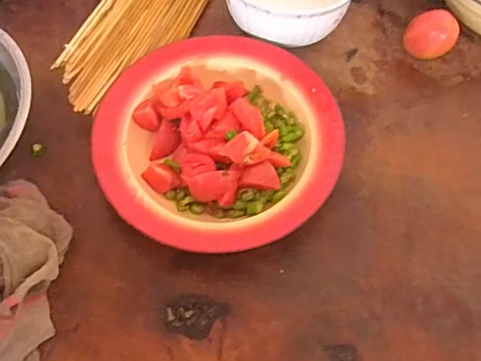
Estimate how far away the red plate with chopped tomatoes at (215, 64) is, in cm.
50.0
